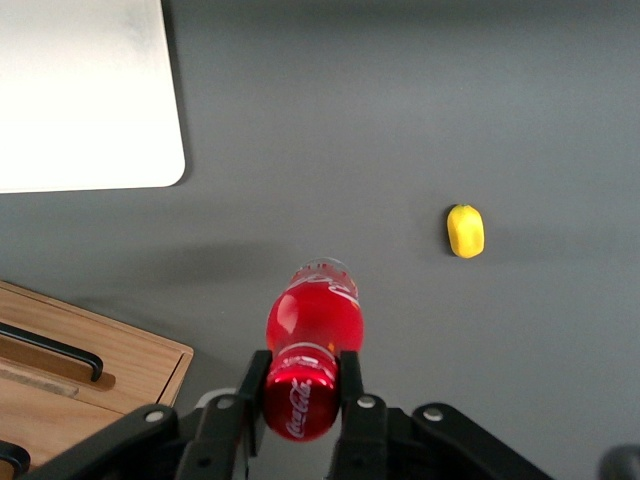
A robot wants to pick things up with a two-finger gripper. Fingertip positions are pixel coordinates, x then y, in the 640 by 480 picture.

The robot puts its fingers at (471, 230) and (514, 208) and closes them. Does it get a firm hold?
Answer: No

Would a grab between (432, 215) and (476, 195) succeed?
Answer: No

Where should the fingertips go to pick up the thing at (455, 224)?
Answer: [[433, 240], [491, 219]]

